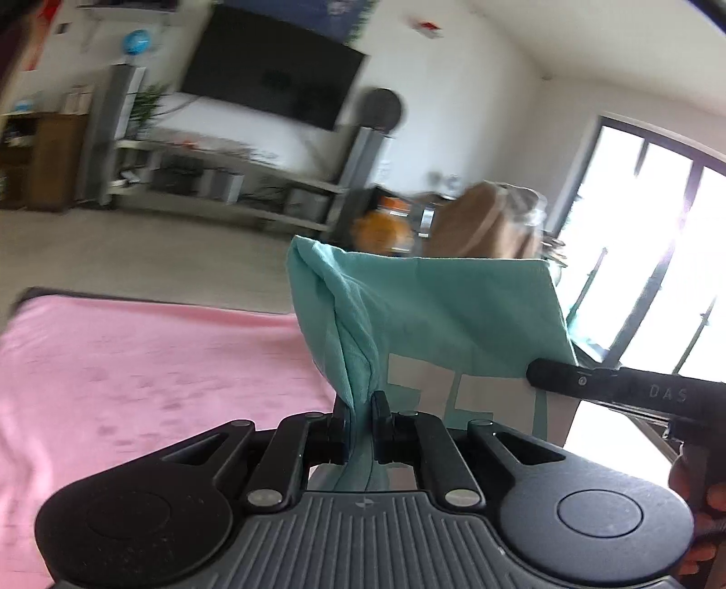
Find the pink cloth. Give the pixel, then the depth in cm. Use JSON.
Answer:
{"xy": [150, 354], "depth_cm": 43.0}

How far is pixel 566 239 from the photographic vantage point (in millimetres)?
2648

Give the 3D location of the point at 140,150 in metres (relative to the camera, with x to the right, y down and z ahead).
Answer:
(-1.486, -1.102, 1.654)

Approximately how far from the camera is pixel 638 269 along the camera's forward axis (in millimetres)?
2074

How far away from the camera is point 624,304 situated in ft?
7.156

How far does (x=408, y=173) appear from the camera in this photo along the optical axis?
8.711ft

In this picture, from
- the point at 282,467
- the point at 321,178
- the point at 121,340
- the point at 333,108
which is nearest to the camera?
the point at 282,467

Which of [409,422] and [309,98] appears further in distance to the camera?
[309,98]

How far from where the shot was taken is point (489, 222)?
162.9 centimetres

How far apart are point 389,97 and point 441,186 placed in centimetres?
97.6

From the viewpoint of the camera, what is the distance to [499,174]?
305.1 cm

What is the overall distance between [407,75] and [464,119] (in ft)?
2.294

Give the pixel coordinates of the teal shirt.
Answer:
(436, 317)

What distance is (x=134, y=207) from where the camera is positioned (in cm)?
185.3

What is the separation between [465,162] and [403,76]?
3.340ft

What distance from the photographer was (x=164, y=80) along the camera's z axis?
4.999 feet

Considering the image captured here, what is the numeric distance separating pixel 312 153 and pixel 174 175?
1.023m

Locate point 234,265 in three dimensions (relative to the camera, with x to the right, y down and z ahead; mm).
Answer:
(-719, -283, 1737)

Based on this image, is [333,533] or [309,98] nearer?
[333,533]
